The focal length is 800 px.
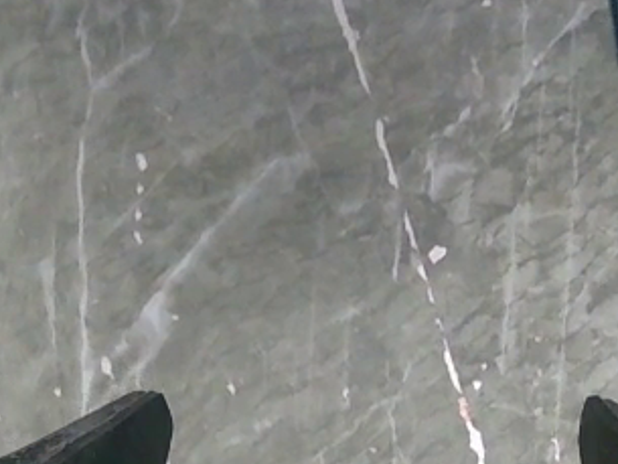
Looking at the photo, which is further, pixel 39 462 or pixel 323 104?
pixel 323 104

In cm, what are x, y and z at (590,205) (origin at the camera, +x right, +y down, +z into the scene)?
(13.2, -1.3, 36.4)

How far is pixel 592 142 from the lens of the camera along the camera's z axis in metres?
0.370

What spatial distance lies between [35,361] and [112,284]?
41 millimetres

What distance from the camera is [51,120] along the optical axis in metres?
0.332

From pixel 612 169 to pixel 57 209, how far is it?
247 mm

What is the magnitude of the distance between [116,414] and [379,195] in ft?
0.757

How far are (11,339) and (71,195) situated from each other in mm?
60

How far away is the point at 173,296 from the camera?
326 mm

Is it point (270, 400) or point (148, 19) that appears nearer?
point (270, 400)

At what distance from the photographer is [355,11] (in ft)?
1.187

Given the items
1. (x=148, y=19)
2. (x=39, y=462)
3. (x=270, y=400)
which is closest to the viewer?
(x=39, y=462)

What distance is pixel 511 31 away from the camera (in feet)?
1.225

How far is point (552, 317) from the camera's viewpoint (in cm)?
35.1

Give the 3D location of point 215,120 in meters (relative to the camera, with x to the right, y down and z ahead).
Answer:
(-0.037, -0.045, 0.342)

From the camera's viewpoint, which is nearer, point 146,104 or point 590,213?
point 146,104

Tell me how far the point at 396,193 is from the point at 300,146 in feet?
0.149

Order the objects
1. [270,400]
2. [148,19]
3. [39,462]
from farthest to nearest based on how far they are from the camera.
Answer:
[148,19] > [270,400] > [39,462]

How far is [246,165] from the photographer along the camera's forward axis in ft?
1.118

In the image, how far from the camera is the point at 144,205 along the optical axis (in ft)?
1.085

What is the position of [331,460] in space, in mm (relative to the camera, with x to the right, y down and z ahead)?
(9, 95, 323)

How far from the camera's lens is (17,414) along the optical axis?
308 millimetres

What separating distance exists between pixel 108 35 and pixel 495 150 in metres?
0.171
